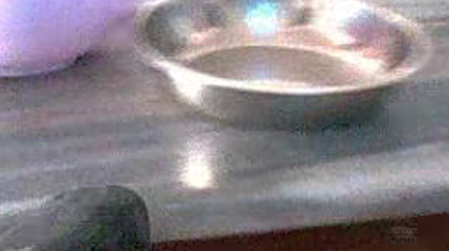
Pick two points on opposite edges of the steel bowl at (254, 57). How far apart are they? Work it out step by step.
True span ≈ 12.5 cm
Edges: (144, 57), (428, 57)
Apparent span = 428 − 144 = 284 px
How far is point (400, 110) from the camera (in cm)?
34.4
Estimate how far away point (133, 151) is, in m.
0.291
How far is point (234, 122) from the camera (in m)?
0.313
